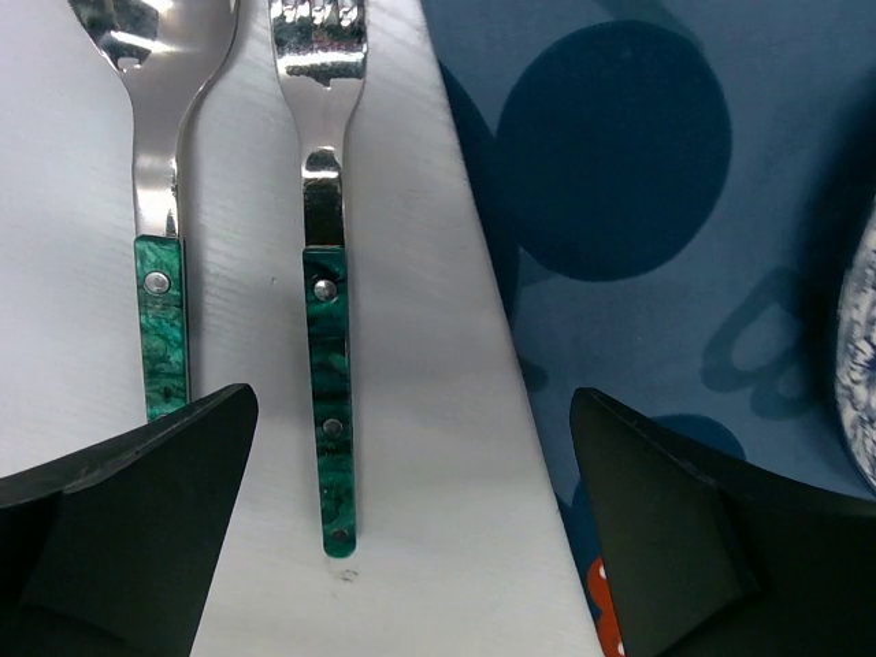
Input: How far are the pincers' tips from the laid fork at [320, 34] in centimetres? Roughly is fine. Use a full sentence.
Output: The Euclidean distance from the gripper fingertips to the laid fork at [320, 34] is 10 centimetres.
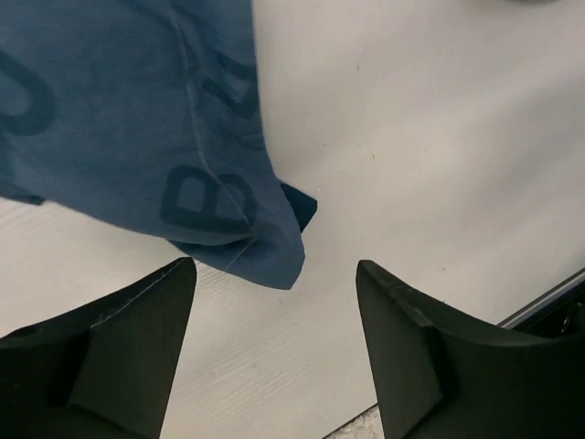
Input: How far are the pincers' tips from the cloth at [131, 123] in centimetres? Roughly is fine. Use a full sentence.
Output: The Euclidean distance from the gripper fingertips to the cloth is 11 centimetres.
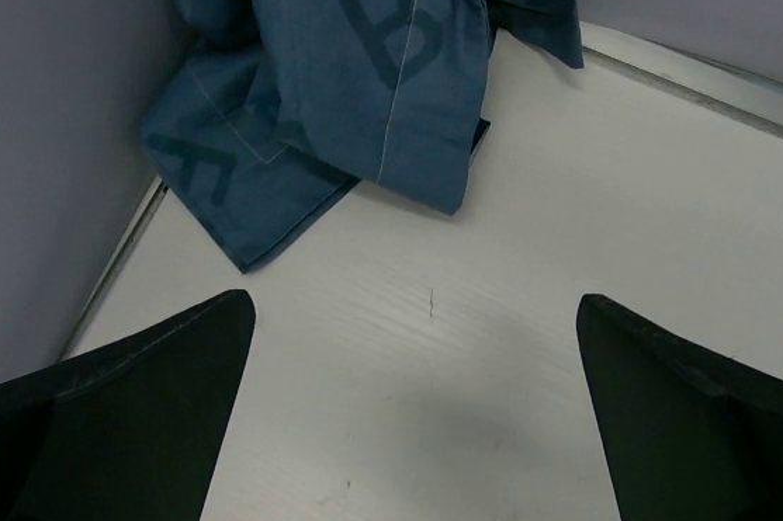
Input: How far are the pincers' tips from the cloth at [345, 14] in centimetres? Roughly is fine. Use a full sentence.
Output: The Euclidean distance from the gripper fingertips to the cloth at [345, 14] is 20 centimetres.
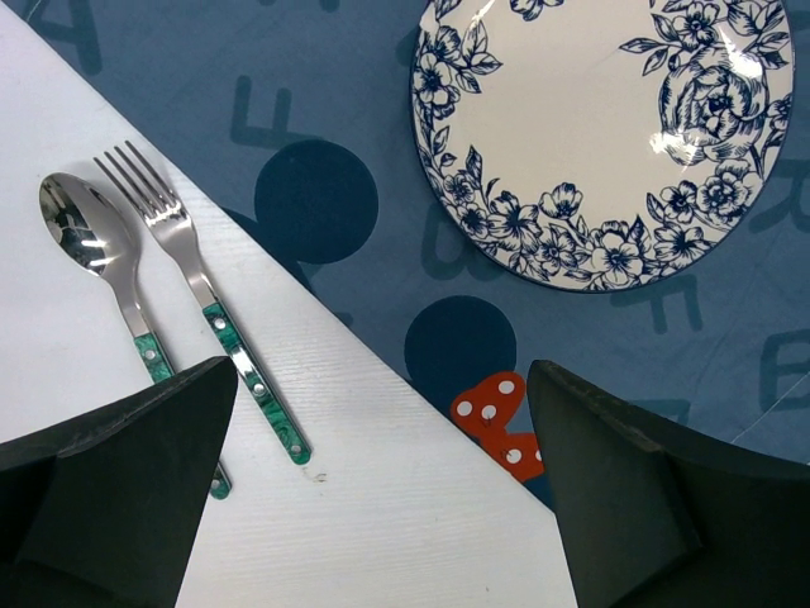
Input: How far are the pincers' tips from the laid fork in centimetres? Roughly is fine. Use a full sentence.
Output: The Euclidean distance from the gripper fingertips to the laid fork is 21 centimetres.
